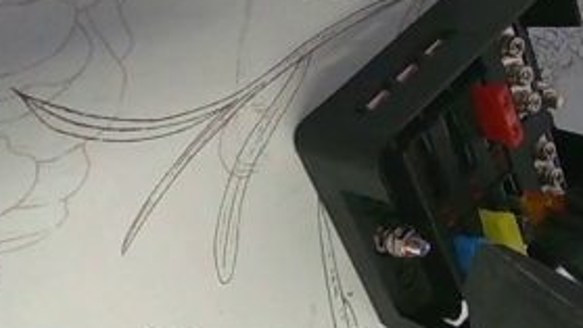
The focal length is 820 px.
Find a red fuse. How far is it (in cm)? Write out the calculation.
Location: (494, 99)
Edge pixels: (487, 84), (508, 146)
Size in the image = sqrt((508 - 487)**2 + (146 - 84)**2) = 65 px
Real size ~ 1.9 cm
Distance from the camera = focal length * real size / size in the image = 820 * 1.9 / 65 = 24.0 cm
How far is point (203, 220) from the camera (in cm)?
21.5
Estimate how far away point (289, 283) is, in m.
0.237
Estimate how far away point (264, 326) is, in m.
0.235
